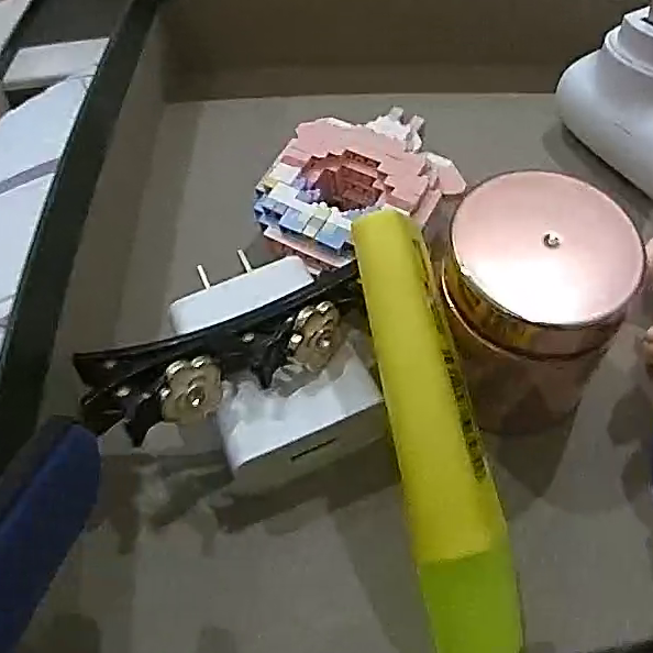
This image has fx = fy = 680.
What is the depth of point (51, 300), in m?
0.15
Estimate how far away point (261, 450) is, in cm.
14.4
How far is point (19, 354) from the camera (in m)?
0.13
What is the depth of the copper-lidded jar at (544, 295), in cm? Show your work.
True span ≈ 4.4 cm
Endpoints: (449, 319), (642, 272)
Apparent span = √((642 − 449)² + (319 − 272)²) = 199 px
Distance = focal length × true span / apparent span = 680 × 4.4 / 199 = 15.0 cm
